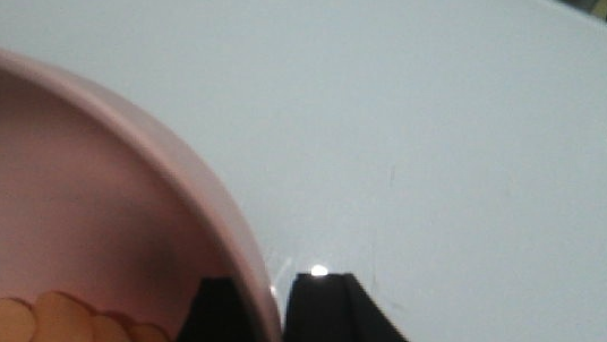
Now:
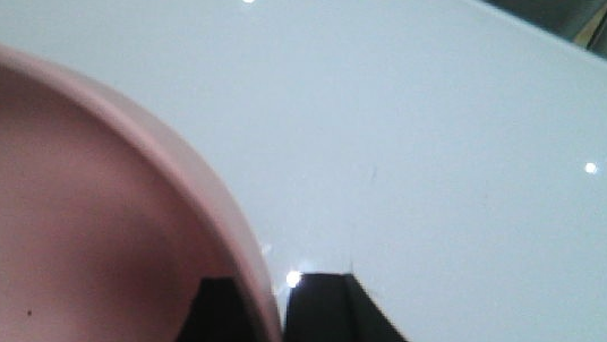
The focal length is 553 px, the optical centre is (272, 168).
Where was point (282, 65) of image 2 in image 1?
[294, 48]
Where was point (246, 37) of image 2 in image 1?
[255, 22]
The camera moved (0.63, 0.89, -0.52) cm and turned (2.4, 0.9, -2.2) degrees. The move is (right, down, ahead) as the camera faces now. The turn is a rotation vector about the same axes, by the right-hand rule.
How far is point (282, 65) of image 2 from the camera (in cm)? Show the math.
Same point in image 1: (294, 48)
Lens distortion: small
Without the rotation = (294, 48) rotated by (-2.4, -0.9, 2.2) degrees = (289, 73)
Parallax in y = 73 - 65 = 8 px, too small to triangulate
Estimated depth ≈ 49.8 cm
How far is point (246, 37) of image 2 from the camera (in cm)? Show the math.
Same point in image 1: (255, 22)
Lens distortion: small
Without the rotation = (255, 22) rotated by (-2.4, -0.9, 2.2) degrees = (252, 46)
Parallax in y = 46 - 37 = 9 px, too small to triangulate
Estimated depth ≈ 51.7 cm
